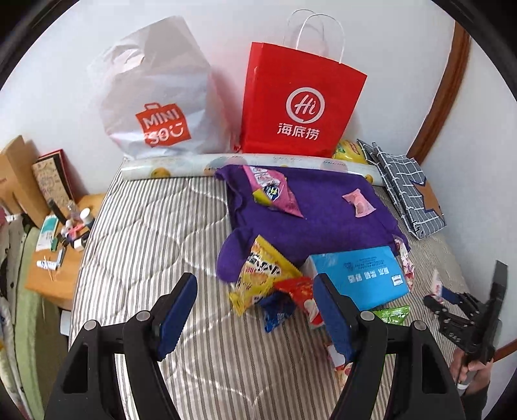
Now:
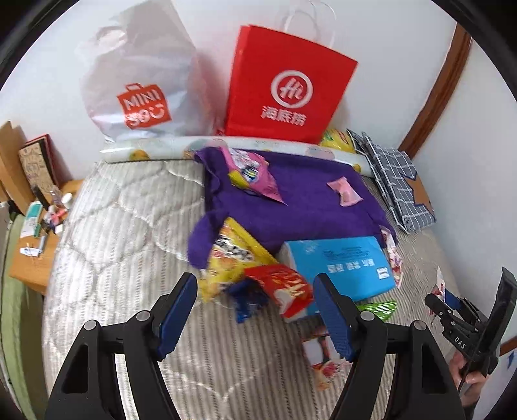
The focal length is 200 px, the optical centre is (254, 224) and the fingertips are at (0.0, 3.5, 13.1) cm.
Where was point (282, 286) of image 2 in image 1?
[310, 297]
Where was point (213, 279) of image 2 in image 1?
[246, 293]
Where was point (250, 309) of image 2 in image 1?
[279, 318]
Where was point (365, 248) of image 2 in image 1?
[380, 257]
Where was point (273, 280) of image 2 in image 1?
[301, 292]
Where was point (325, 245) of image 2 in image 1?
[345, 257]
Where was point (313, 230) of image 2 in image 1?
[333, 243]
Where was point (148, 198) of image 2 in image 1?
[172, 215]
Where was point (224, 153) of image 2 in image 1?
[246, 172]
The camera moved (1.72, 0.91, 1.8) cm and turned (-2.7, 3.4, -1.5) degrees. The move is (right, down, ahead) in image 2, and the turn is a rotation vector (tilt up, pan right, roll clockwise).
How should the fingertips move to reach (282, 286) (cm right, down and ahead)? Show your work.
Match in image 1: (310, 297)
Lens distortion: too large to triangulate
Depth by eye ≈ 16.2 cm
Right of the camera ≈ 2.4 cm
Down from the camera ≈ 5.3 cm
Offset = (right, down, depth) - fingertips = (2.4, 5.3, 16.2) - (0.0, 3.5, 13.1) = (2.4, 1.8, 3.1) cm
Between the fingers? no
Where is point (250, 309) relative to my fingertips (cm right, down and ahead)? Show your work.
Match in image 1: (279, 318)
Lens distortion: too large to triangulate
Depth by eye ≈ 20.1 cm
Right of the camera ≈ -0.4 cm
Down from the camera ≈ 9.1 cm
Offset = (right, down, depth) - fingertips = (-0.4, 9.1, 20.1) - (0.0, 3.5, 13.1) = (-0.4, 5.6, 7.0) cm
Between the fingers? no
